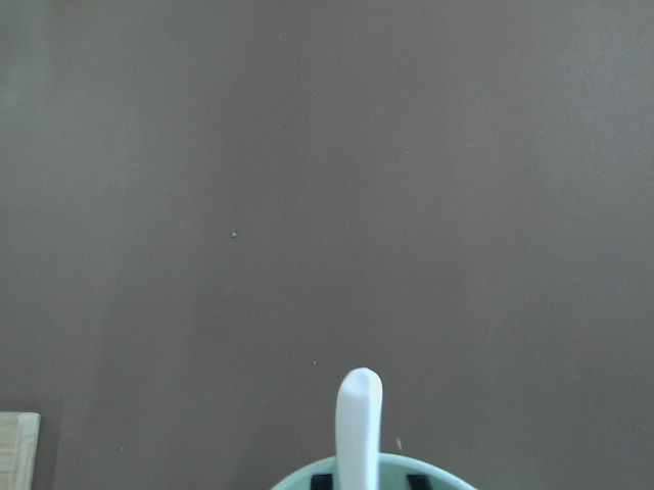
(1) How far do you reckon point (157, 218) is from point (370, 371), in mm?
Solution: Around 180 millimeters, point to point.
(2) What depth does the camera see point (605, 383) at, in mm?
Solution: Estimated at 213 millimeters.
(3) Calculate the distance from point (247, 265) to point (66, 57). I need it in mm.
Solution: Close to 272 millimeters.
